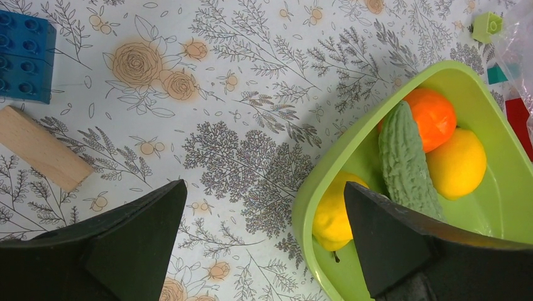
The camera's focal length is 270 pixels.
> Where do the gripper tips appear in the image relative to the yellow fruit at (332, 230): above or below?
The gripper tips appear above the yellow fruit at (332, 230) in the image.
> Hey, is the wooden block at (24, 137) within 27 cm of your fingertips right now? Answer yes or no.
Yes.
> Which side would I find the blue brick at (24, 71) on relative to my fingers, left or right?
Left, that's it.
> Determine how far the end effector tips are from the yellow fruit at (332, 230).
The yellow fruit at (332, 230) is 12.4 cm away.
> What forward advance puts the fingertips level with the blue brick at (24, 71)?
The blue brick at (24, 71) is 9.3 cm ahead.
